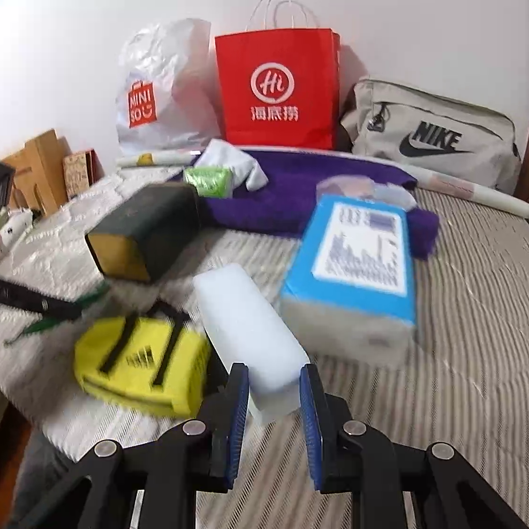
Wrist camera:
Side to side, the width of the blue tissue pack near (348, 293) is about 8.7cm.
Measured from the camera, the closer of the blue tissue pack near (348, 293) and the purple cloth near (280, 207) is the blue tissue pack.
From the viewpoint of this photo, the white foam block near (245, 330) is 13.7cm away.
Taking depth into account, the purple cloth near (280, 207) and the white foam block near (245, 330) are 21.2cm apart.
